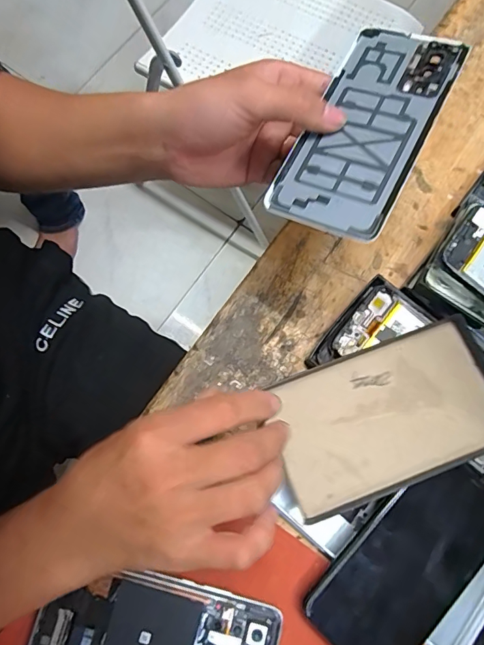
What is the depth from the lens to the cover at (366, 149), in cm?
28.2
